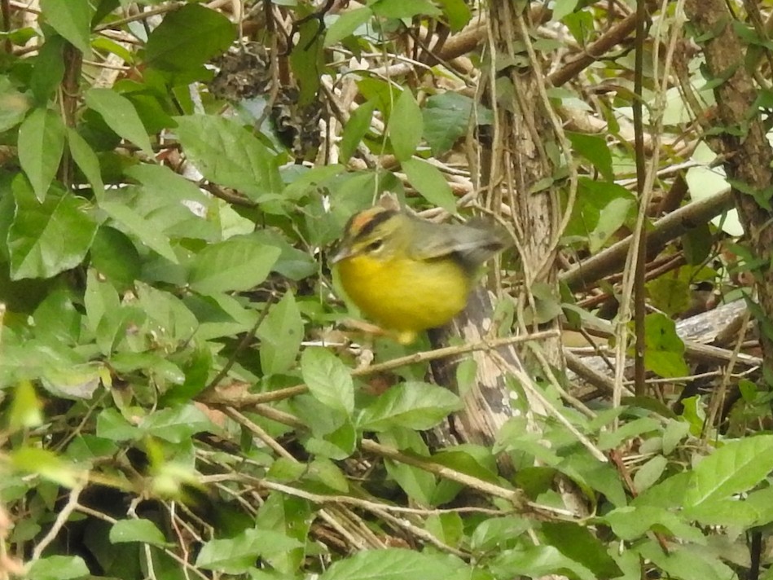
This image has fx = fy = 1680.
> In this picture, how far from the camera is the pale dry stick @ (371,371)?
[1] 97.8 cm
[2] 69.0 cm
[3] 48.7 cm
[1]
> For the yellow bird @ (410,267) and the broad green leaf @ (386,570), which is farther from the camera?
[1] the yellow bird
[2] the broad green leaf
[1]
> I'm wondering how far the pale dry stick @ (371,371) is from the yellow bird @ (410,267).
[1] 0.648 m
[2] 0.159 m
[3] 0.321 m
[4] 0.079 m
[3]
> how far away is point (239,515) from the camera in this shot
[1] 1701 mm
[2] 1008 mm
[2]
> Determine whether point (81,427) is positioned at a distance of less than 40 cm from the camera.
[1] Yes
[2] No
[2]
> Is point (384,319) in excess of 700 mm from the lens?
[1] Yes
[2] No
[1]
